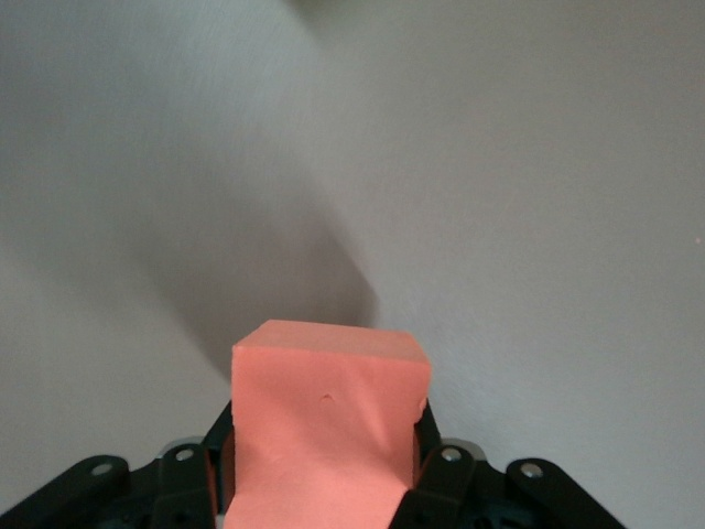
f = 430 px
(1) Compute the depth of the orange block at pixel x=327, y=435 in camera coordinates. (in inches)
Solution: 5 inches.
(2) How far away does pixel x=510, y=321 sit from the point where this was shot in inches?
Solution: 9 inches.
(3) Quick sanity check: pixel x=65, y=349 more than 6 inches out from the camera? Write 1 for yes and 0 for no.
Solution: 1
